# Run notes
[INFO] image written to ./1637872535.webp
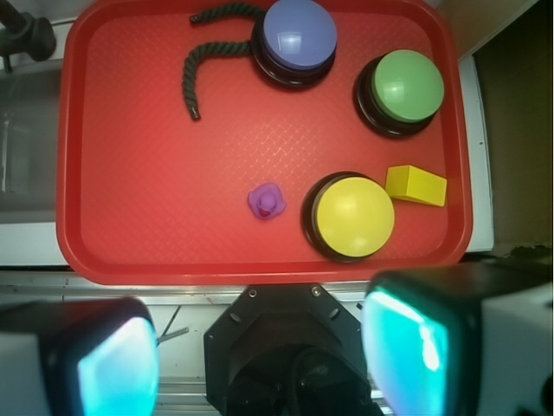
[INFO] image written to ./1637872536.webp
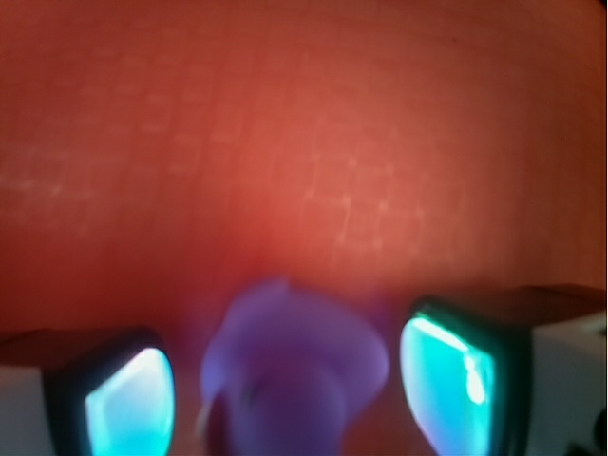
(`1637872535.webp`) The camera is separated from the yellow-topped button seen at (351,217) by 10 inches.
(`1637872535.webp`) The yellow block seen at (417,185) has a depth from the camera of 10 inches.
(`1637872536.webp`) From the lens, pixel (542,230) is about 3 inches away.
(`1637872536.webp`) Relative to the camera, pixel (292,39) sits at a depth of 3 inches.
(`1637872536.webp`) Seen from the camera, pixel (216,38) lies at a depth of 3 inches.
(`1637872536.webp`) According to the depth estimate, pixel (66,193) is 3 inches from the camera.
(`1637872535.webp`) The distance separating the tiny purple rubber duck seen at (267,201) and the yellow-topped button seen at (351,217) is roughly 3 inches.
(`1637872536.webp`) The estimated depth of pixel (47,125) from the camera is 3 inches.
